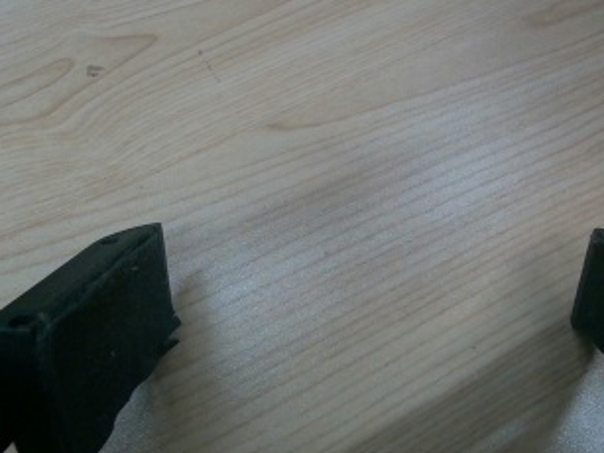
- Taking depth into account, what's the distance between the surface at <339, 255> and the table at <329, 121>?
- About 42 mm
- The surface at <217, 166> or the surface at <563, 444>, which one's closer?
- The surface at <563, 444>
- Along the viewing direction, how far away is the surface at <339, 255>?
- About 109 mm
- How far does the surface at <217, 166> sit from the surface at <563, 444>?
- About 108 mm
- Straight-line distance, the surface at <490, 235> to the surface at <95, 396>?
- About 94 mm
- How far does the camera sit from the table at <329, 121>?
- About 127 mm
